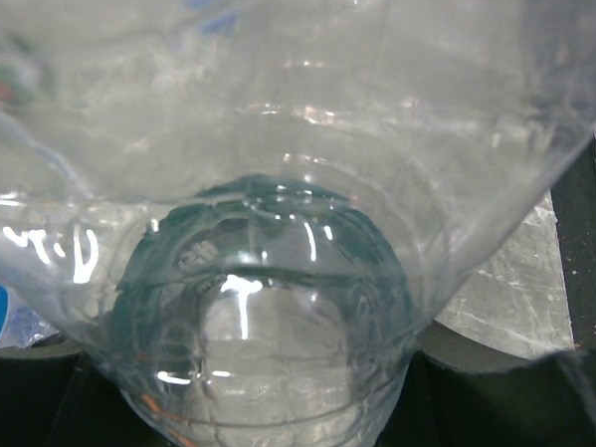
how far apart the surface at (413, 227) and the surface at (532, 284)
Roughly is fine. Write numbers in words.
Sixty-eight millimetres

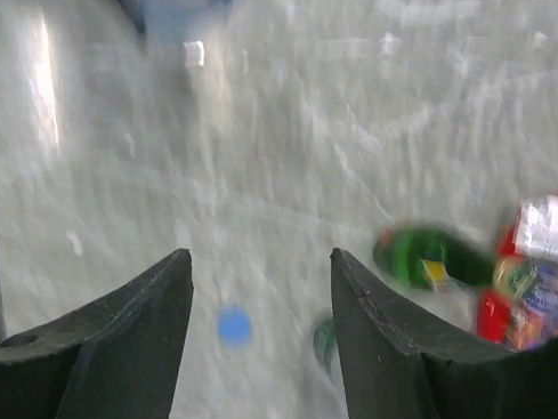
how far apart the surface at (111, 250) and the surface at (532, 249)
Roughly is fine. Write numbers in words.
Four hundred twenty-eight millimetres

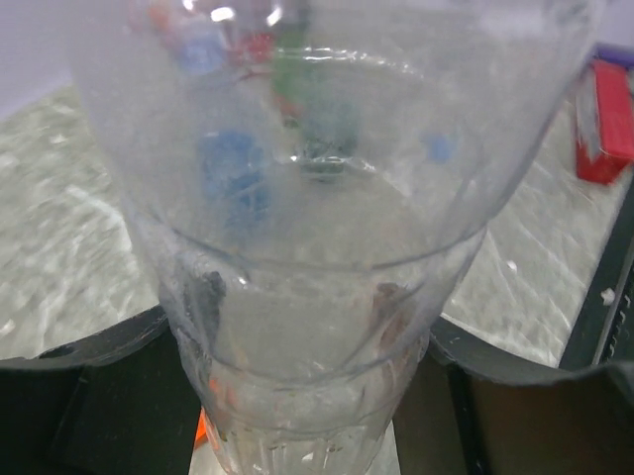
how far apart the surface at (80, 379) and the surface at (108, 158)
Roughly is fine. Write numbers in words.
Four hundred fifty-eight millimetres

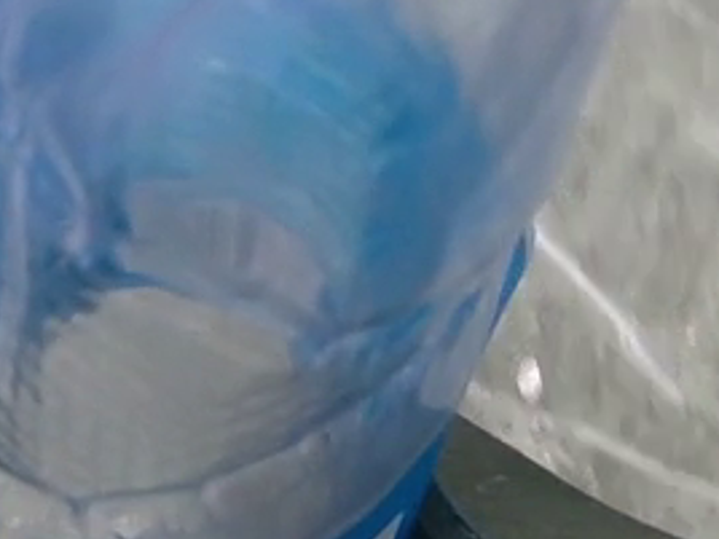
how far apart the surface at (688, 25) and the surface at (564, 357)
Roughly is fine. Write numbers in words.
Ninety-nine millimetres

